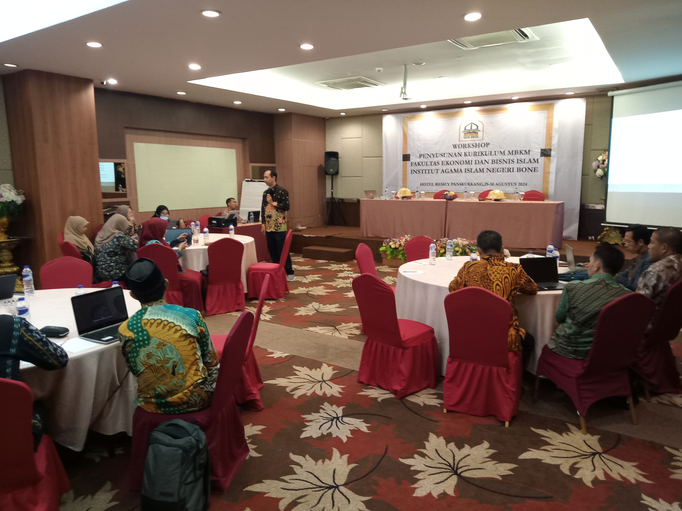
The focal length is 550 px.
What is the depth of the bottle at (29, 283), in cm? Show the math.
Opposite edges: (26, 265), (30, 297)
Physical span: about 23.3 cm
Span in the image = sqrt((30 - 26)^2 + (297 - 265)^2) = 32 px
Distance = focal length * physical span / span in the image = 550 * 23.3 / 32 = 400.5 cm
